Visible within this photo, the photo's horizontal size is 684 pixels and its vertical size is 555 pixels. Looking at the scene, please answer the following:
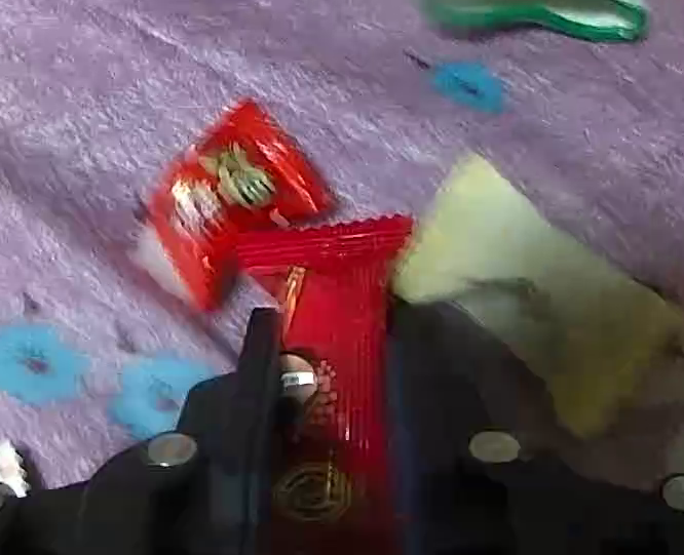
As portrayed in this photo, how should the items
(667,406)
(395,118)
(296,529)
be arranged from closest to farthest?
(296,529) → (667,406) → (395,118)

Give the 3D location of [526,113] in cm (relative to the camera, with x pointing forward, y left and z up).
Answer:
(15.3, -4.7, 4.1)

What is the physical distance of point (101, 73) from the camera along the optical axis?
0.149m

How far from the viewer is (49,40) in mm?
153

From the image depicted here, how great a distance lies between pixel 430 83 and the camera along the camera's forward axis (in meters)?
0.153

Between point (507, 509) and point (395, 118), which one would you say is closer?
point (507, 509)

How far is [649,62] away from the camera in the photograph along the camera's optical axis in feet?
0.532

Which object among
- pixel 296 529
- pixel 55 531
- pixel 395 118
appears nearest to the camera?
pixel 55 531

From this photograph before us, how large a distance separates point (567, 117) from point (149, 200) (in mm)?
107

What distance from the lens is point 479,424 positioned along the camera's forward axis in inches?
3.52

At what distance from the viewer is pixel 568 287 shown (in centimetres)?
12.1

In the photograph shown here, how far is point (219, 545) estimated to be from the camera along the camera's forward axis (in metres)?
0.071

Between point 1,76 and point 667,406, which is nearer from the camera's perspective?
point 667,406

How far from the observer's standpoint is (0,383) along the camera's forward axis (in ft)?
0.404

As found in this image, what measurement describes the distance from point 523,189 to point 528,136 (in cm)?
1.5

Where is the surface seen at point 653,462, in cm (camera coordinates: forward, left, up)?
(12.3, -6.7, -4.3)

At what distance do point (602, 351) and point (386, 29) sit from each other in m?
0.099

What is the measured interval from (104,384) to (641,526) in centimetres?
10.3

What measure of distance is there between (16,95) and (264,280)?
0.087 metres

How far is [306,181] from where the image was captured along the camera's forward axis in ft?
0.443

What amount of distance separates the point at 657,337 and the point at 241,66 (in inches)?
4.63

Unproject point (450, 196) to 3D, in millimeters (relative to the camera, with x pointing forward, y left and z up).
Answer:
(130, -23, 17)

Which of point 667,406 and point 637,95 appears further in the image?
point 637,95
